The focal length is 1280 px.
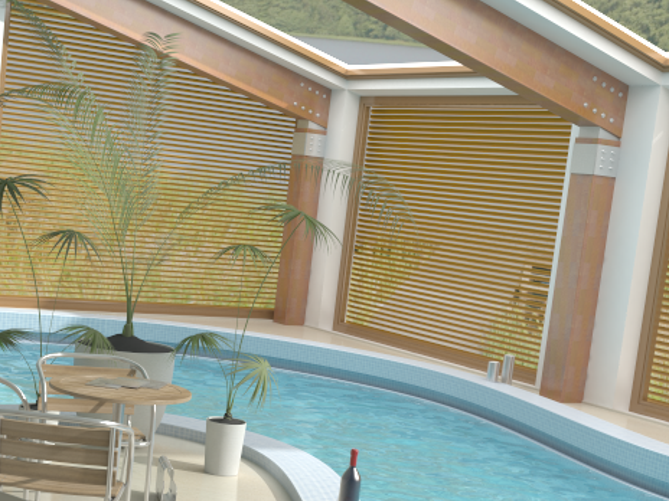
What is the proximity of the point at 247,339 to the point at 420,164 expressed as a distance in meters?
3.19

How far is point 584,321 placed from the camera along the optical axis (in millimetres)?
12544

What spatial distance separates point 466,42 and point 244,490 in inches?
211

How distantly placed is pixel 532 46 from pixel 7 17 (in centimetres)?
622

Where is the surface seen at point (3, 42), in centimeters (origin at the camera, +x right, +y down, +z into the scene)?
(-378, -238, 1458)

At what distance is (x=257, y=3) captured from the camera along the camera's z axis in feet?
71.3

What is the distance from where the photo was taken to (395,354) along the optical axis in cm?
1478

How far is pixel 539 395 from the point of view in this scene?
12.7 metres

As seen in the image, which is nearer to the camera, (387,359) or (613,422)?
(613,422)

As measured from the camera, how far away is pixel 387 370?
13640 mm

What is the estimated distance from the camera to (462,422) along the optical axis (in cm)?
1221

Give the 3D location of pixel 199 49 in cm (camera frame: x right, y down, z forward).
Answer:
(-162, -240, 1547)

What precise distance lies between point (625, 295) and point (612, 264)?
1.15 feet

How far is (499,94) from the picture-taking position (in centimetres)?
1429

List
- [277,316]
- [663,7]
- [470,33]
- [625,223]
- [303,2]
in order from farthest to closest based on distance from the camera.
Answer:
[303,2] → [663,7] → [277,316] → [625,223] → [470,33]

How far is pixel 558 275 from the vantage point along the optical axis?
12642mm

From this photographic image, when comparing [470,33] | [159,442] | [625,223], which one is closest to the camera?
[159,442]

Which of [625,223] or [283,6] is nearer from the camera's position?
[625,223]

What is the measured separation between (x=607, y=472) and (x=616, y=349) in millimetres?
2019

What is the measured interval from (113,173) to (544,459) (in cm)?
490

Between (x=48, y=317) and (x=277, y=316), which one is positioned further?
(x=277, y=316)

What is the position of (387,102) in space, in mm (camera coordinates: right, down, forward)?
(629, -1798, 15981)

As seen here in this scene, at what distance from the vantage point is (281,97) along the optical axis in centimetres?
1619
